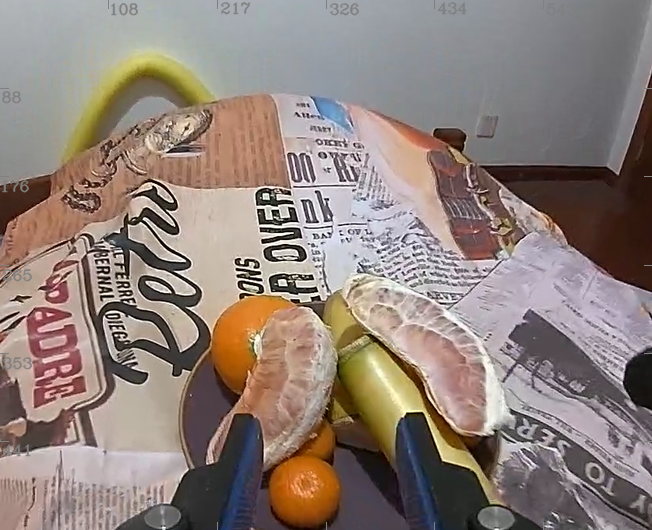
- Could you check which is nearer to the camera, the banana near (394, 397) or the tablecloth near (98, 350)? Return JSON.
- {"answer": "banana"}
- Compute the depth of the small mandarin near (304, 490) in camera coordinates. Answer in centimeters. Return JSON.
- {"answer_cm": 21.2}
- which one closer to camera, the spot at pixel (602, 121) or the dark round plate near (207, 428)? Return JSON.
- {"answer": "dark round plate near (207, 428)"}
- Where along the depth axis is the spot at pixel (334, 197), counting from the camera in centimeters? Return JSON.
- {"answer_cm": 53.8}
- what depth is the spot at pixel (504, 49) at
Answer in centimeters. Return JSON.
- {"answer_cm": 159.4}
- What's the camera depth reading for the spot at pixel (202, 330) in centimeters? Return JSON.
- {"answer_cm": 34.9}
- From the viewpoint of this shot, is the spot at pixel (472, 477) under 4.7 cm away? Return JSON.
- {"answer": false}
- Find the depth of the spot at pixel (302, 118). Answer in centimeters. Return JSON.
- {"answer_cm": 64.6}
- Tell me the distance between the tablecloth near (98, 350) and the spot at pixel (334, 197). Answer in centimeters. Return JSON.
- {"answer_cm": 31.4}
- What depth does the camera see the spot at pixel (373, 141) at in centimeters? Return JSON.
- {"answer_cm": 64.3}
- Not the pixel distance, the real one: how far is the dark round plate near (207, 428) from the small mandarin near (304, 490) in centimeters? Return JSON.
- {"answer_cm": 7.7}
